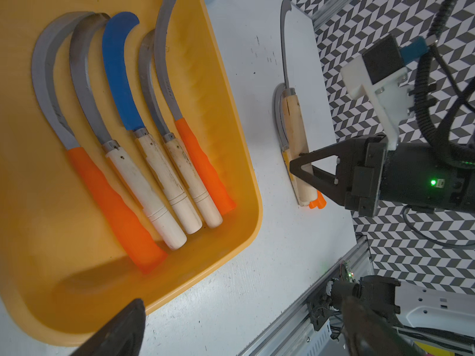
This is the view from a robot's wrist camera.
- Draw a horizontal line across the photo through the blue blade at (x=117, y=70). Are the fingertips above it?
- No.
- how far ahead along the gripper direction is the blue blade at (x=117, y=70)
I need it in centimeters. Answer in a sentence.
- Counting only the direction the gripper points, the blue blade at (x=117, y=70) is ahead of the jaw tips by 20.9 centimeters.
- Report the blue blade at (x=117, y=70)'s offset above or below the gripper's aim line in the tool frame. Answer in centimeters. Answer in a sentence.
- The gripper's vertical error to the blue blade at (x=117, y=70), expressed in its own frame, is 9.6 centimeters up.
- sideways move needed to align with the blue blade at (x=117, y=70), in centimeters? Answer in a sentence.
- I need to move sideways to line up with the blue blade at (x=117, y=70), and the move is 13.2 centimeters left.
